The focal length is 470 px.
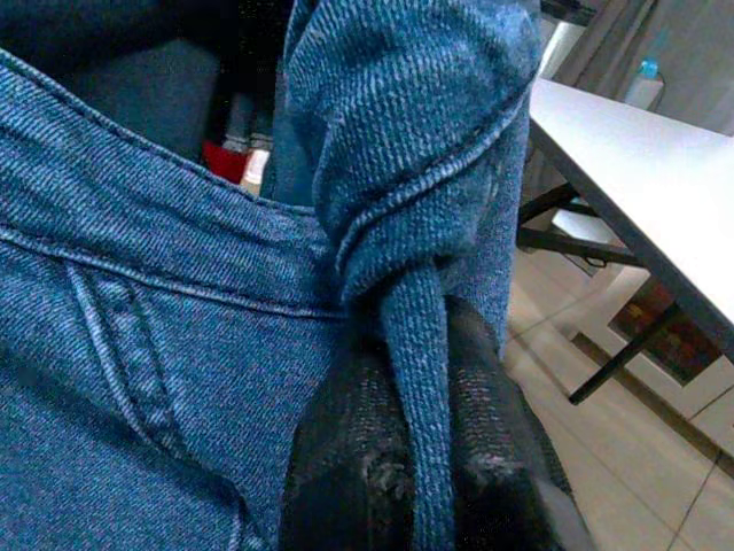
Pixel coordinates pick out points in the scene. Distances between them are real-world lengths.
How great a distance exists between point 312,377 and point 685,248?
1.183ft

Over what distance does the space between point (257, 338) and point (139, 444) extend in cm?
3.2

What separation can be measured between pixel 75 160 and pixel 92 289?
23 millimetres

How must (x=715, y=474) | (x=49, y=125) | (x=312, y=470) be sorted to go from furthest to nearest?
(x=715, y=474)
(x=49, y=125)
(x=312, y=470)

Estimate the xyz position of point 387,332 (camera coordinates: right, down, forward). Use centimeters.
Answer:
(0.3, 0.9, 6.6)

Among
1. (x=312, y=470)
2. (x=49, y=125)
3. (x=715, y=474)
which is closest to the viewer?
(x=312, y=470)

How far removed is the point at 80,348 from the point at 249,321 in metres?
0.030

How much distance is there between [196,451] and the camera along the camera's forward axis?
89 mm

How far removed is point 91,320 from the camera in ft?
0.265

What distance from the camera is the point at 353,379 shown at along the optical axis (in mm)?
64

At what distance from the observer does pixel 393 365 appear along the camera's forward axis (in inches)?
2.51

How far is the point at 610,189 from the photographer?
404 millimetres

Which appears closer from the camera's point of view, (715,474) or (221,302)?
(221,302)

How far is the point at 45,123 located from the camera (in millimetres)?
81

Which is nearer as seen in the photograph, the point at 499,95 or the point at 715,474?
the point at 499,95

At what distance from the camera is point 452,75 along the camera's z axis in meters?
0.065

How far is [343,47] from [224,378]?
0.064m

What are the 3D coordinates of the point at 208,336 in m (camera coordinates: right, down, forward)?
(-0.031, 0.013, 0.093)

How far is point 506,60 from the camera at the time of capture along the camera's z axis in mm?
69

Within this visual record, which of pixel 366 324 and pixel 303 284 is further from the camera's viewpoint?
pixel 303 284

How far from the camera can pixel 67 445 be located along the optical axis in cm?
9.5

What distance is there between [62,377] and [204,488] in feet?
0.120

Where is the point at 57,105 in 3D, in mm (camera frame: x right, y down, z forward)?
(-54, -29, 81)
